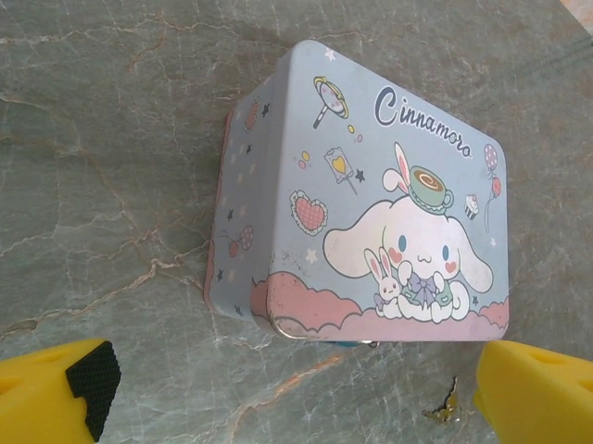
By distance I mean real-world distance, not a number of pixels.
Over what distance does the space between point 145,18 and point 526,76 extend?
464 millimetres

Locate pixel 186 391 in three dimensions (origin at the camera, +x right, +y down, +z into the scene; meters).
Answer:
(-0.054, 0.087, 0.186)

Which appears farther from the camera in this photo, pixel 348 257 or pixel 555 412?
pixel 348 257

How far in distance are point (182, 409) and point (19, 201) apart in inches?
4.91

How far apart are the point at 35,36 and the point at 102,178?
70 mm

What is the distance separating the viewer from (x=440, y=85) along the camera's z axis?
0.346 meters

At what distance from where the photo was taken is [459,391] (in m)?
0.307

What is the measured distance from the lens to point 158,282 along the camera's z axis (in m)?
0.185

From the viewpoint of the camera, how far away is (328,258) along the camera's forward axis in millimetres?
151

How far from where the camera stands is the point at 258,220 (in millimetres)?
151

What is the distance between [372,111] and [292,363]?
0.498 feet

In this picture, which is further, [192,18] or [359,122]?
[192,18]

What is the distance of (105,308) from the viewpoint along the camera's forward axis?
0.170 meters

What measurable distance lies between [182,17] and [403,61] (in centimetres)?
19.7

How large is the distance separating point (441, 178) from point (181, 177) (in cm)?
14.3

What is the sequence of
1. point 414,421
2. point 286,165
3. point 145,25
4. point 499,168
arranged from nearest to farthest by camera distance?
1. point 286,165
2. point 145,25
3. point 499,168
4. point 414,421

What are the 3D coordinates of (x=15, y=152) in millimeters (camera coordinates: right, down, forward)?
(-121, -31, 158)

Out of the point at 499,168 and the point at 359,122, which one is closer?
the point at 359,122

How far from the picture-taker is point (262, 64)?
0.773 ft

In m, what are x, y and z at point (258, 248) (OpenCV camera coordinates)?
(-0.013, 0.010, 0.146)

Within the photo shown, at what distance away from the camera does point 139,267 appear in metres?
0.180

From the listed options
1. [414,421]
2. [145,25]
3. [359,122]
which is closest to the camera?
[359,122]

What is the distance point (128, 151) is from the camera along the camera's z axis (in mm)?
184
